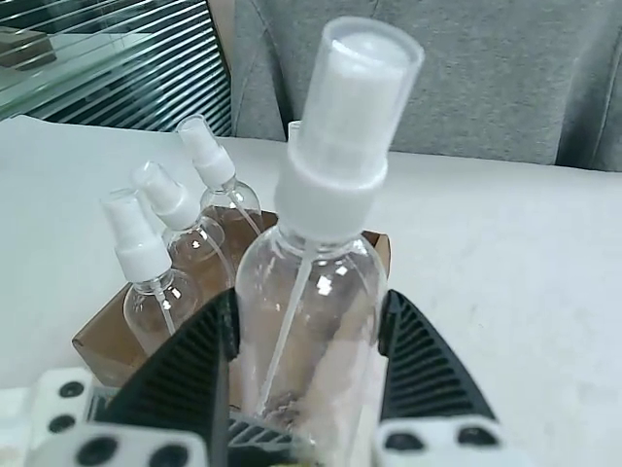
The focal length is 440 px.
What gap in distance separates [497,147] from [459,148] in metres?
0.037

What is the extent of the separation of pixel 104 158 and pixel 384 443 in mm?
583

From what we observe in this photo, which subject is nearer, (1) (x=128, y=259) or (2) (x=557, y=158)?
(1) (x=128, y=259)

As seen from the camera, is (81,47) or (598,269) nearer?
(598,269)

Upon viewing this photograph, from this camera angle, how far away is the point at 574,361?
287 mm

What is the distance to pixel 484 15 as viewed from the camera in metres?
0.367

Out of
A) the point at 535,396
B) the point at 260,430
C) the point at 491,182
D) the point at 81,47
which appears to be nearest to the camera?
the point at 260,430

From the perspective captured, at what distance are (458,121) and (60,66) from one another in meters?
0.804

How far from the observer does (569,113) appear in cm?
39.7

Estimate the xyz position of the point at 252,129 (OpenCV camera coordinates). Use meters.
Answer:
(-0.087, -0.131, 0.554)

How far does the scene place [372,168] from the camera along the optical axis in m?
0.094

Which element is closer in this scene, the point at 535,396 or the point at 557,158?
the point at 535,396

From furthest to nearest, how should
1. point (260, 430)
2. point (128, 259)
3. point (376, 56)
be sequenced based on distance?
point (128, 259), point (260, 430), point (376, 56)

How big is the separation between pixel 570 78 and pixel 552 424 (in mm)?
279

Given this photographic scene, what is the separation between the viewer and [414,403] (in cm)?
8.7

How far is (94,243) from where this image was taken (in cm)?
43.0

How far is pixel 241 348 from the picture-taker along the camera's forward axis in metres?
0.128

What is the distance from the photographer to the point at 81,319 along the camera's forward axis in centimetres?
35.6

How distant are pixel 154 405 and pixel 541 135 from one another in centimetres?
42.7

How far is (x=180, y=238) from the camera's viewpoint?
0.259 meters

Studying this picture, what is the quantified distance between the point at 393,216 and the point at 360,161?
1.074ft

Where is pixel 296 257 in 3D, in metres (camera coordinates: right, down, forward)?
(-0.006, 0.006, 0.111)

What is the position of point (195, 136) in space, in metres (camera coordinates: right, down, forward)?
(-0.073, -0.057, 0.257)
